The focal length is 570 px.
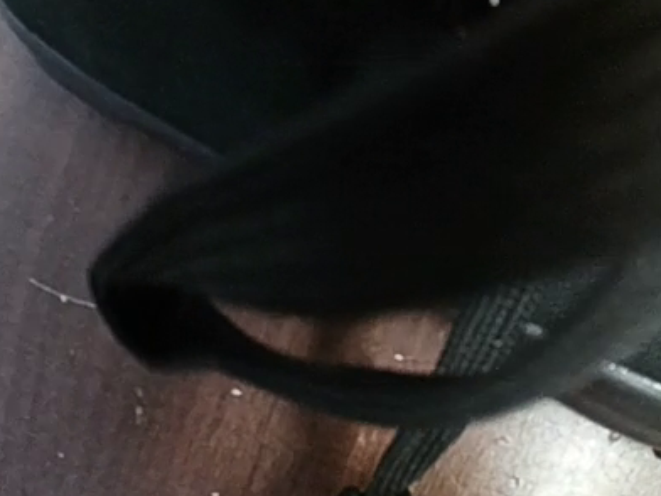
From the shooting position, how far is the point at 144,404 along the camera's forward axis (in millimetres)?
111

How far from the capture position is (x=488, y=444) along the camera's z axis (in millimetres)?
104

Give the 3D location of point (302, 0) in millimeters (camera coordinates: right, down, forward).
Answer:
(-3, -28, 60)

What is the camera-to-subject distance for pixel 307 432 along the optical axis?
0.107 meters

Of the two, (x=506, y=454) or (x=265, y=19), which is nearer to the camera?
(x=265, y=19)

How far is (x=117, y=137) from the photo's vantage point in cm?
11.8

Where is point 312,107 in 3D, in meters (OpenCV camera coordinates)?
(-0.002, -0.018, 0.069)

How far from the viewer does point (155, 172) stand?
11.6 centimetres

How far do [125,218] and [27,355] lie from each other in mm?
39

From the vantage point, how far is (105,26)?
7.8cm

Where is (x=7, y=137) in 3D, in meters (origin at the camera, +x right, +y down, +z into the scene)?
(-0.079, -0.026, 0.121)

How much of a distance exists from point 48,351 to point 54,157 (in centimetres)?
4.4

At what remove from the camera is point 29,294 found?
11.6 centimetres

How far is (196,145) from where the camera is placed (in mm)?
85

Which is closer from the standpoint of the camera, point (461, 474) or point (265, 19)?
point (265, 19)

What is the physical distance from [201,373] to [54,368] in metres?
0.035

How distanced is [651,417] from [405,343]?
0.048 metres

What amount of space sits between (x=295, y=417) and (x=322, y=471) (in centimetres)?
1.2

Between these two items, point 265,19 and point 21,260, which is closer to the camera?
point 265,19

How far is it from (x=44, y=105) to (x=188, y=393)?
0.075 m

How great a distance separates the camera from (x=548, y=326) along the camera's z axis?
72mm
